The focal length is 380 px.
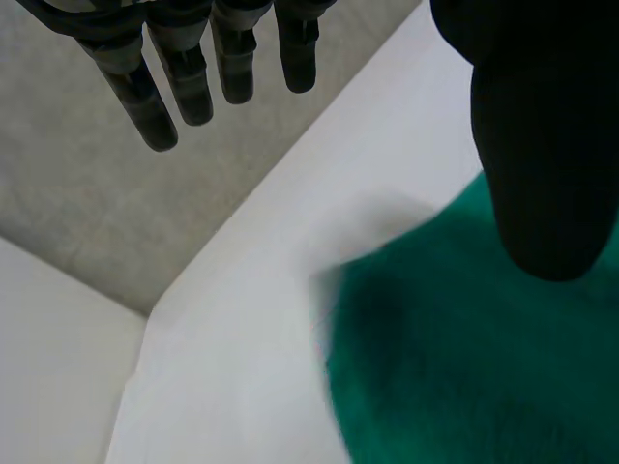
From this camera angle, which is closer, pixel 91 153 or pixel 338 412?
pixel 338 412

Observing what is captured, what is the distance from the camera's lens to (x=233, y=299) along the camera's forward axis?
14.58 inches

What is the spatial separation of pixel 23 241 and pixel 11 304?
0.465 feet

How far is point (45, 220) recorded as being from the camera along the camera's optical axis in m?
0.529

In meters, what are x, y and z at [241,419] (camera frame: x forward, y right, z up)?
(0.242, -0.044, -0.118)

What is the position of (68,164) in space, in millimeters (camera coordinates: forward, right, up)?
(512, -329, 96)

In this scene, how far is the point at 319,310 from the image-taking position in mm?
250

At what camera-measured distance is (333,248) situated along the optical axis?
28.7 centimetres

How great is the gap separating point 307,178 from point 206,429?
0.268m

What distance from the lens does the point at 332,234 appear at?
30.2 cm

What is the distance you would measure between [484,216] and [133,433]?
36.1 cm

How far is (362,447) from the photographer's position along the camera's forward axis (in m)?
0.167

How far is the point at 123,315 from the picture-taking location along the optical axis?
1.839 ft

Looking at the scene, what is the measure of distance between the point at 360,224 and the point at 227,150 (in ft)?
1.126

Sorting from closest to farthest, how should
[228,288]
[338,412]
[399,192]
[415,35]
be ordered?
[338,412]
[399,192]
[228,288]
[415,35]

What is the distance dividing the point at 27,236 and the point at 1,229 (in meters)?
0.031

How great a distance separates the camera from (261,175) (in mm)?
585

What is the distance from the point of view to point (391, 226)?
249 mm

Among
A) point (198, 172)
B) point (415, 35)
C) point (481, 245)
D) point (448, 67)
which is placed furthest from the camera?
point (198, 172)

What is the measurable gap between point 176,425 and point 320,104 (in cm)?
45.8

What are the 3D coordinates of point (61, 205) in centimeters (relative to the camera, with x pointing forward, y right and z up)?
(52.7, -34.9, 4.2)

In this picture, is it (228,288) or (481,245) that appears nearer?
(481,245)

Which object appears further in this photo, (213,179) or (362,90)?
(213,179)
